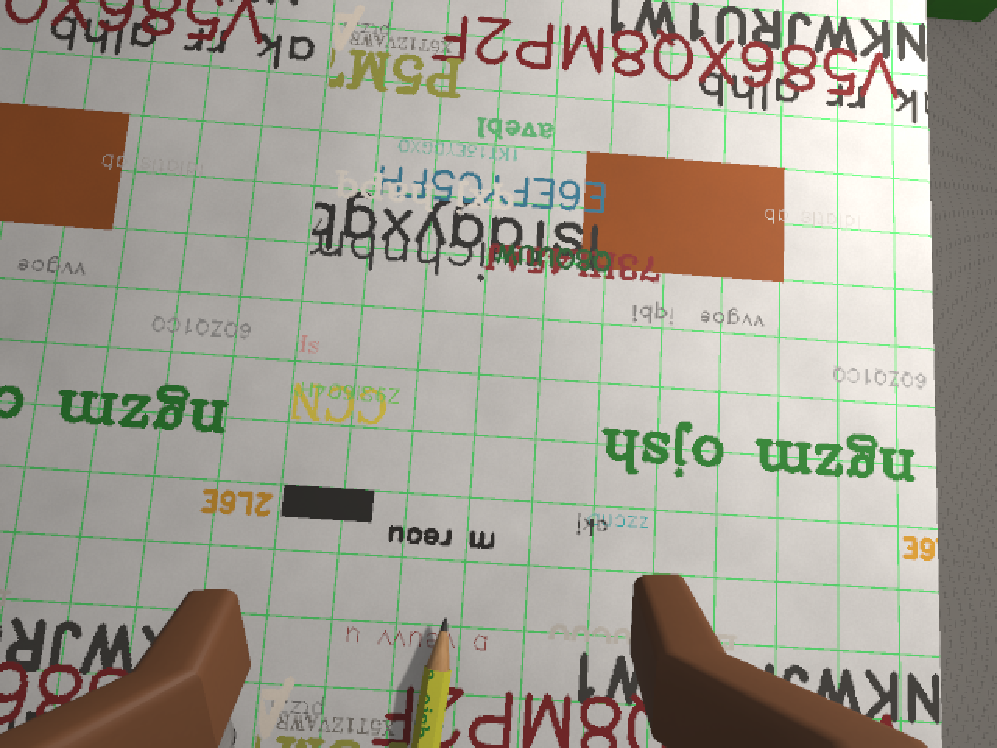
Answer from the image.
the pencil separation from fingertips: 165 millimeters
fingers-to-pixel (773,145) vertical offset, gripper frame: up by 56 millimeters
pixel (391,560) L/R of the gripper: left
tool tip to pixel (351,624): 173 millimeters
pixel (391,560) approach depth from the jaw tips: 139 millimeters
